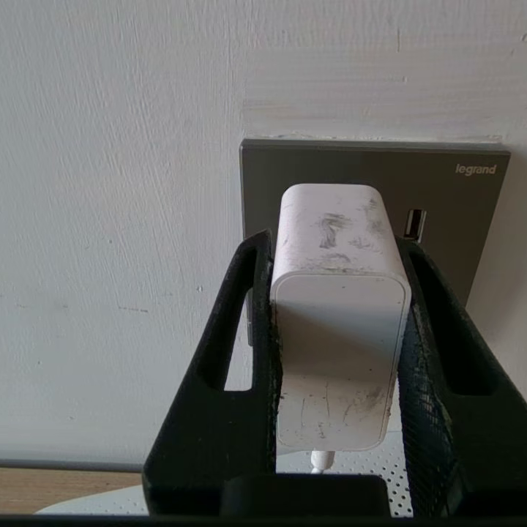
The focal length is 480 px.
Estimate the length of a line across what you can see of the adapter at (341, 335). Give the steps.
Real size ~ 6.9 cm
Edges: (341, 184), (341, 451)
Size in the image = 451 - 184 = 267 px
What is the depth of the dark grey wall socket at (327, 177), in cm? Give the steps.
Real size ~ 9.1 cm
Edges: (239, 151), (489, 227)
Size in the image = sqrt((489 - 239)**2 + (227 - 151)**2) = 261 px
Depth = focal length * real size / size in the image = 480 * 9.1 / 261 = 16.7 cm
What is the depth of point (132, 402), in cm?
24.1
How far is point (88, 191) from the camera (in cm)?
17.7
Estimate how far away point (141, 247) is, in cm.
18.9
